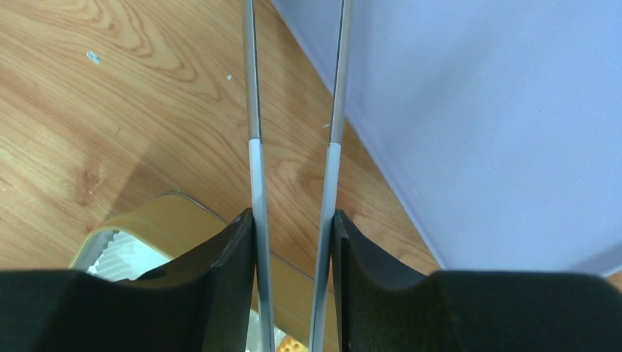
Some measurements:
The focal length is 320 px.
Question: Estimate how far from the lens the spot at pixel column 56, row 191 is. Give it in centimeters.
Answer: 20.5

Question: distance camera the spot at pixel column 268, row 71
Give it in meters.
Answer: 0.182

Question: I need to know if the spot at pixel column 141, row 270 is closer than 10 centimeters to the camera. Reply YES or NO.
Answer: NO

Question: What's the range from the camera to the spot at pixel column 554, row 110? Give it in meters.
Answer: 0.174

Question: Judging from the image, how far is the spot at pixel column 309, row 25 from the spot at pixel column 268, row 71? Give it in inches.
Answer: 1.3

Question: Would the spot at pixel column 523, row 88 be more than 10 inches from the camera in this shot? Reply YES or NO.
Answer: NO

